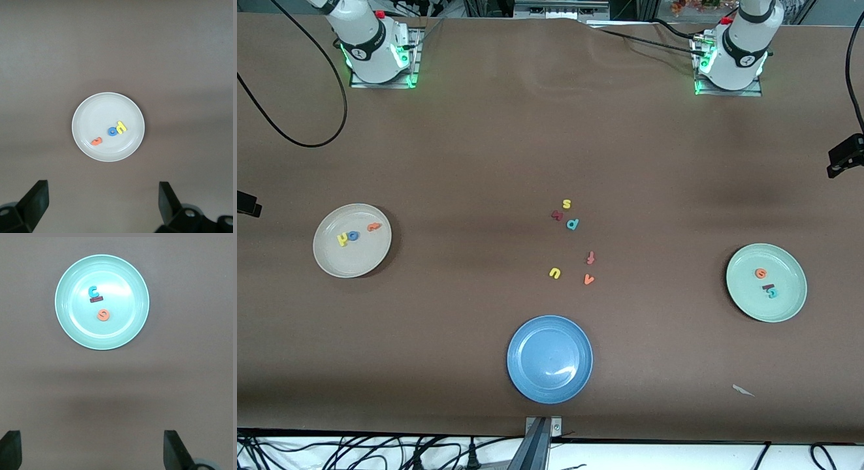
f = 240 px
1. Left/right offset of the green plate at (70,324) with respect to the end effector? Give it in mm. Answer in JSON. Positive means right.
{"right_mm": -72}
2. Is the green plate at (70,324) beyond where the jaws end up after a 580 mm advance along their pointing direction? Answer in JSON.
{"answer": false}
